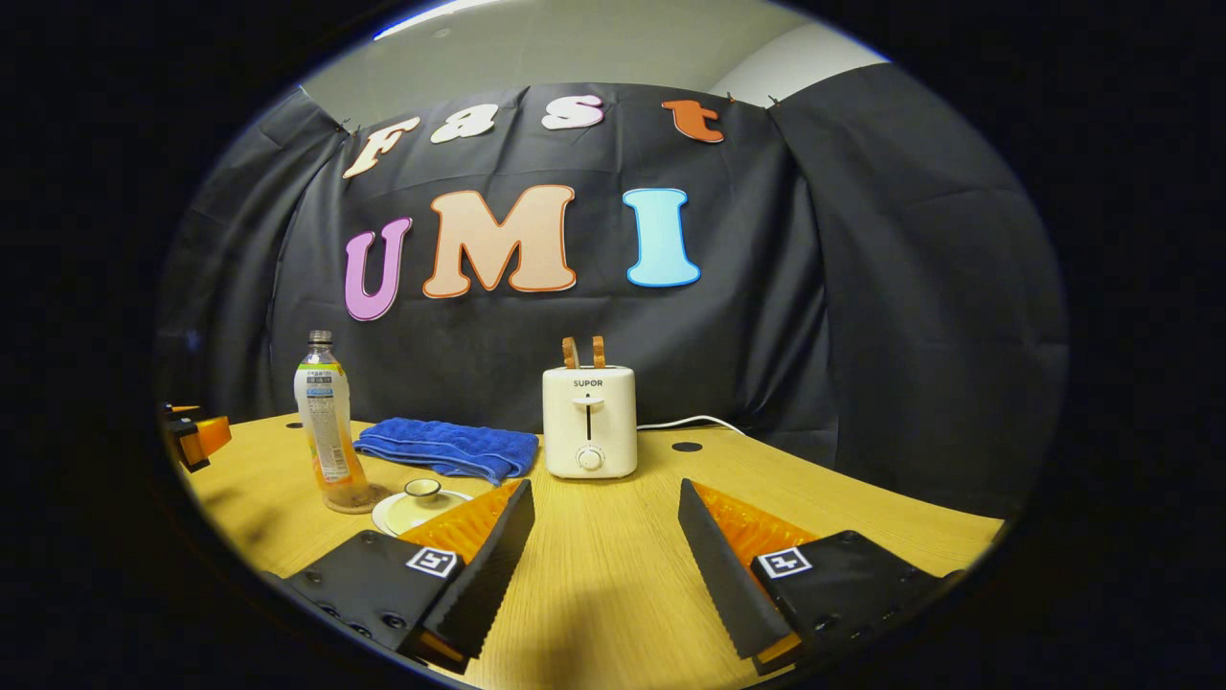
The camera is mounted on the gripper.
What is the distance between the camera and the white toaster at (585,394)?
392 millimetres
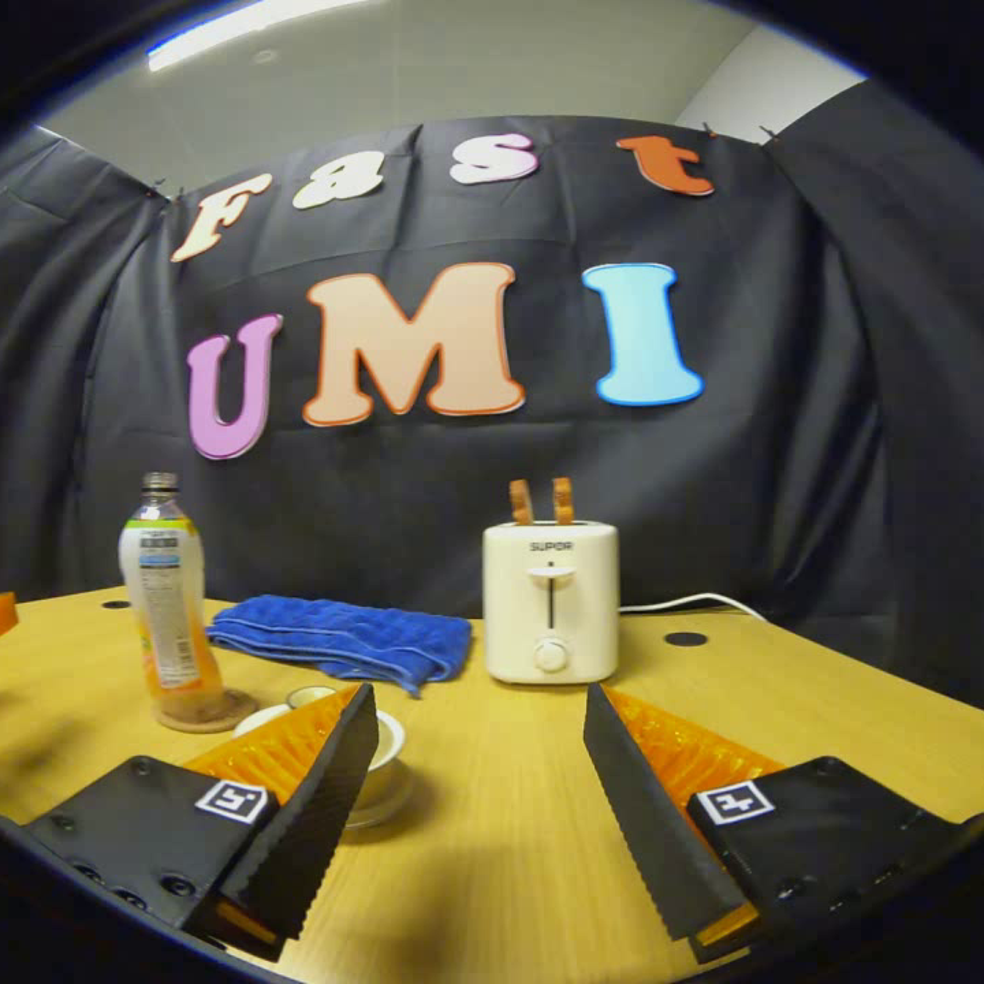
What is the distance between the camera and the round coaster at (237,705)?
294 millimetres
